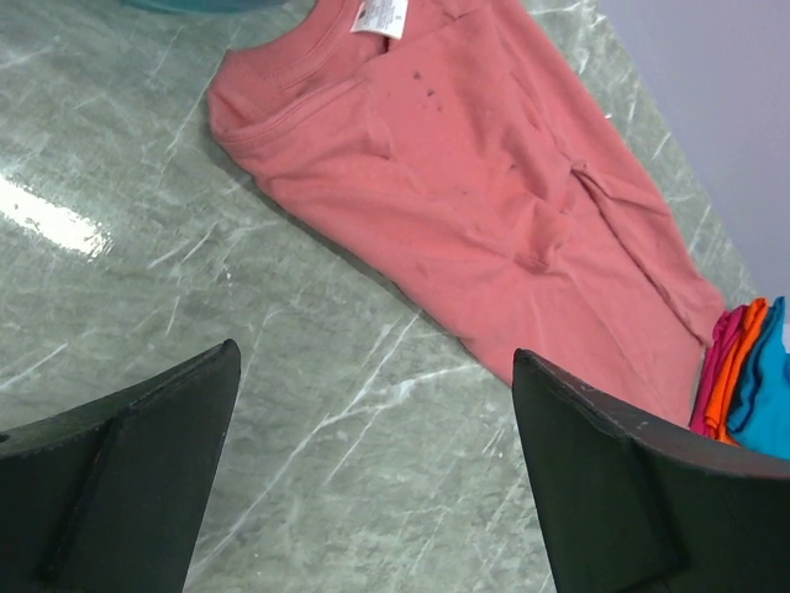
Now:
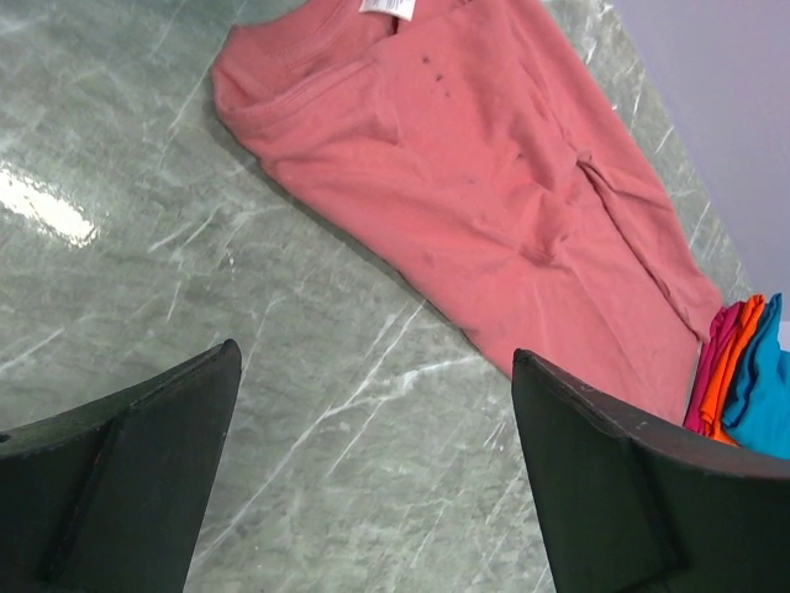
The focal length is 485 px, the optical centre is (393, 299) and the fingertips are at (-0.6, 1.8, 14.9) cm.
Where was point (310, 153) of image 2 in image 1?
[303, 170]
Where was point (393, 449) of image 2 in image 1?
[390, 456]
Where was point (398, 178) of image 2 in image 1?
[391, 192]
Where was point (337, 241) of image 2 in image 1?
[332, 254]
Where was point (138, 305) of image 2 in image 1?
[139, 320]
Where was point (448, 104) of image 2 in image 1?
[440, 118]
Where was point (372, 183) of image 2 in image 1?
[365, 197]
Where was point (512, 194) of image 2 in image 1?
[506, 204]
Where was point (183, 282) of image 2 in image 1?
[182, 297]
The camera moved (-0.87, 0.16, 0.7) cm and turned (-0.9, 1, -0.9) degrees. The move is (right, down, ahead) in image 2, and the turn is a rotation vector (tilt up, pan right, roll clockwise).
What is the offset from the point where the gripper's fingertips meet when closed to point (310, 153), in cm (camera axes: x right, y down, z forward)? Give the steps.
Same point in image 1: (303, 170)
Lens distortion: small
With the camera's turn undone = (303, 170) rotated by (0.9, -1, 0.9) degrees = (296, 160)
Disparity in x = 296 − 310 = -14 px
Pixels from centre = 296 − 393 = -97 px
Depth = (focal length × move right − pixels from centre × move ahead) ÷ disparity = (485 × (-0.87) − (-97) × 0.7) ÷ (-14) = (-421.95 − (-67.9)) ÷ (-14) = -354.05 ÷ (-14) = 25.3 cm
Right of the camera = (x − centre x) × depth ÷ focal length = (310 − 393) × 25.3 ÷ 485 = -4.3 cm
Down from the camera = (y − centre y) × depth ÷ focal length = (153 − 299) × 25.3 ÷ 485 = -7.6 cm
Offset = (right, down, depth) − fingertips = (-4.3, -7.6, 25.3) − (-0.6, 1.8, 14.9) = (-3.7, -9.4, 10.4) cm
If I closed now, would that point be between the fingertips? no
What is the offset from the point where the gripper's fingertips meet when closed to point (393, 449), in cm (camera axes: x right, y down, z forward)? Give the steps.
Same point in image 1: (390, 456)
Lens distortion: small, but the parallax is too slight for a reliable depth
Depth ≈ 32.0 cm
Right of the camera = (x − centre x) × depth ÷ focal length = (393 − 393) × 32.0 ÷ 485 = 0.0 cm
Down from the camera = (y − centre y) × depth ÷ focal length = (449 − 299) × 32.0 ÷ 485 = 9.9 cm
Offset = (right, down, depth) − fingertips = (0.0, 9.9, 32.0) − (-0.6, 1.8, 14.9) = (0.6, 8.1, 17.1) cm
If I closed now, would that point be between the fingertips? no
